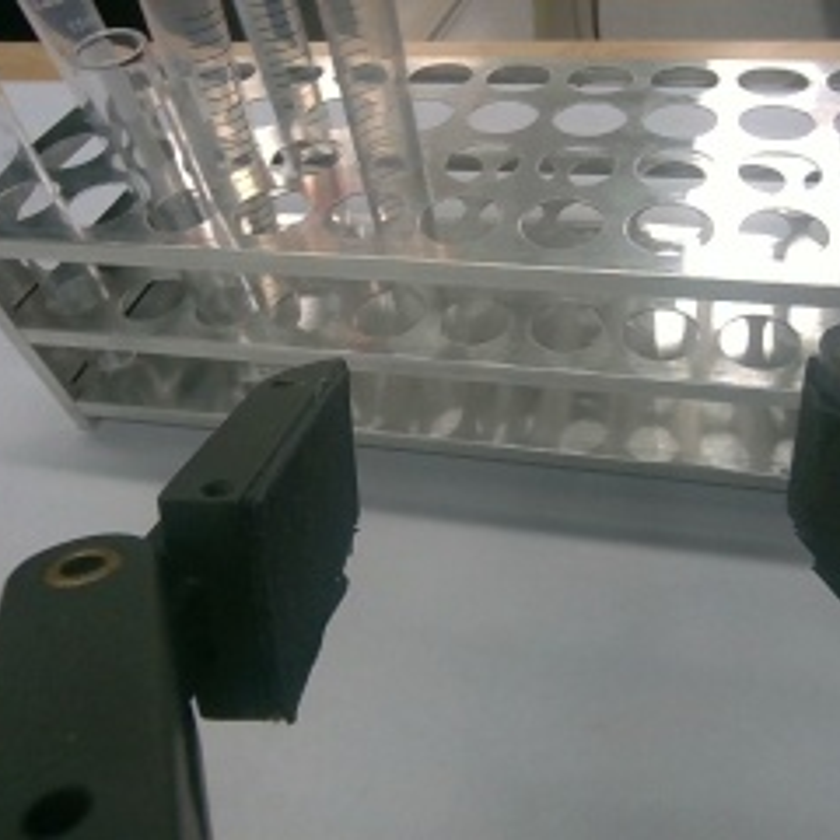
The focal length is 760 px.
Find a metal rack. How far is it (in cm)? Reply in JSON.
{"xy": [698, 222], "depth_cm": 16.6}
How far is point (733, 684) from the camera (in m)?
0.171
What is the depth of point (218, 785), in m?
0.164
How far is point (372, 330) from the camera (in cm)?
18.8
